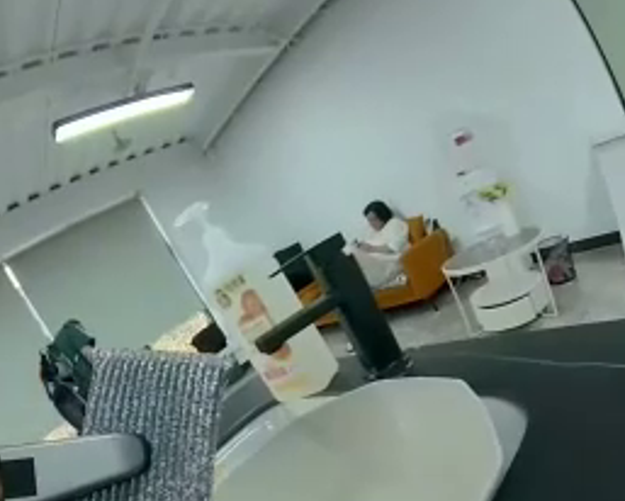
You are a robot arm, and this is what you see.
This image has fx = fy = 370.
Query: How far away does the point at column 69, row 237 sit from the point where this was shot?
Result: 3.79 m
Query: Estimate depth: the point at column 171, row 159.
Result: 4.59 m
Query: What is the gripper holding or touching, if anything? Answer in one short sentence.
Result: The gripper is holding a grey, textured piece that looks like a cloth or scrubbing pad.
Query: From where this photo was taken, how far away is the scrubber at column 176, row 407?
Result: 0.19 m
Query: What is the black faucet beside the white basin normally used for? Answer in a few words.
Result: Running water into the basin
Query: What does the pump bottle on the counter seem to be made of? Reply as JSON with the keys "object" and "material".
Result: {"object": "pump bottle", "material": "plastic"}
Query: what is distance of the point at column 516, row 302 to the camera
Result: 1.92 m
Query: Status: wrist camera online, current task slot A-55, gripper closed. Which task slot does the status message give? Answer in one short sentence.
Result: The current task slot is A-55.
